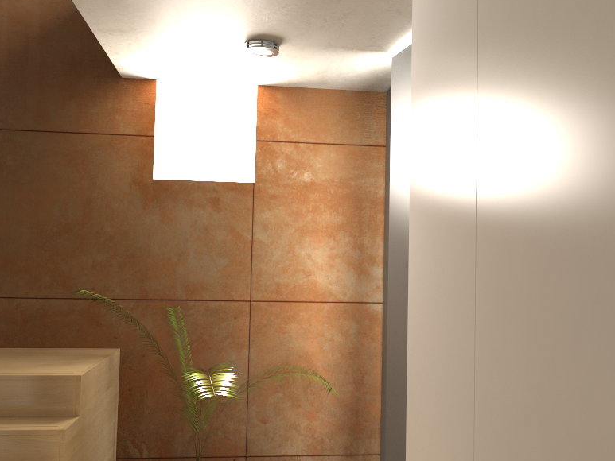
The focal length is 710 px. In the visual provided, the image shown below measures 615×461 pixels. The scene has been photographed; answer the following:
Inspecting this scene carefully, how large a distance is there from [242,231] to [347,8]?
5.56ft

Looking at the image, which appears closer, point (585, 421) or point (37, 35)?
point (585, 421)

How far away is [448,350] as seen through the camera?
7.10 feet

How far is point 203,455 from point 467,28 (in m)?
3.07

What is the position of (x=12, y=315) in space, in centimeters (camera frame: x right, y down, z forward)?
(-169, 49, 413)

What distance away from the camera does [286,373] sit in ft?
14.0

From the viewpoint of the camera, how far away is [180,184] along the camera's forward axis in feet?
13.9

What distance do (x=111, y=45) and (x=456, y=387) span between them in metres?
2.53

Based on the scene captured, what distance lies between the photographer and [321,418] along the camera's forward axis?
4257 millimetres

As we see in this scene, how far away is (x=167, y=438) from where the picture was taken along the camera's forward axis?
4173 mm

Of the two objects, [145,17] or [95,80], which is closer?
[145,17]

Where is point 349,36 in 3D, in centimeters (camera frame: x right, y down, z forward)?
(20, -93, 334)

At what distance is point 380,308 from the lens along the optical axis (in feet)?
14.2

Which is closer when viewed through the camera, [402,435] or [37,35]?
[402,435]

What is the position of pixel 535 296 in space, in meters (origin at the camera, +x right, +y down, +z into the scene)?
(0.50, 0.15, 1.52)

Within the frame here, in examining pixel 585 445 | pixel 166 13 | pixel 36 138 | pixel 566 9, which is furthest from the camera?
pixel 36 138

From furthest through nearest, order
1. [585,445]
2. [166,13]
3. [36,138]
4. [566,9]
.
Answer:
1. [36,138]
2. [166,13]
3. [566,9]
4. [585,445]

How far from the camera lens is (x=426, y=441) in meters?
2.39

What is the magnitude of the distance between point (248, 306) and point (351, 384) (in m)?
0.78

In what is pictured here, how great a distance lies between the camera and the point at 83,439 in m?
3.27

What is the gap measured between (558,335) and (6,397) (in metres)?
2.57

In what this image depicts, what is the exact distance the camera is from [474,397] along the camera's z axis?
191cm

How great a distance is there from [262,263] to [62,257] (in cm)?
115
